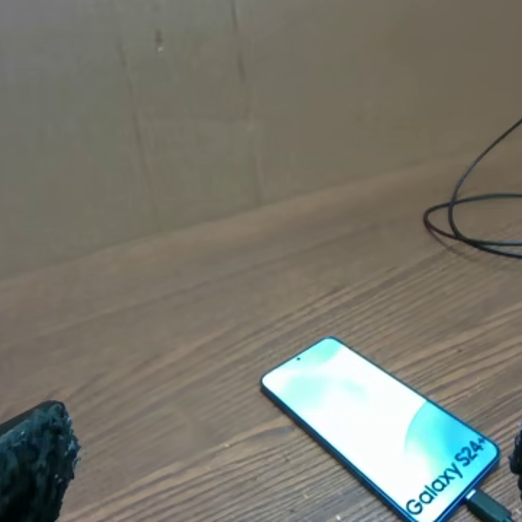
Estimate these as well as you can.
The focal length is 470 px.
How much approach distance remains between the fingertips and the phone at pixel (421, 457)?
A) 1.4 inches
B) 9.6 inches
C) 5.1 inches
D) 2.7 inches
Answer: C)
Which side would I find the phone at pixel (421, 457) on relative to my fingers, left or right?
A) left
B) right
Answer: B)
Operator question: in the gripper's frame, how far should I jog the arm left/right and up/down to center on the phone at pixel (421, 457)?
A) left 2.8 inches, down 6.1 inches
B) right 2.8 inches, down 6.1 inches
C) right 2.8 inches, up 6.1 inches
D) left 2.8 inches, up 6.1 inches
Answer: B)
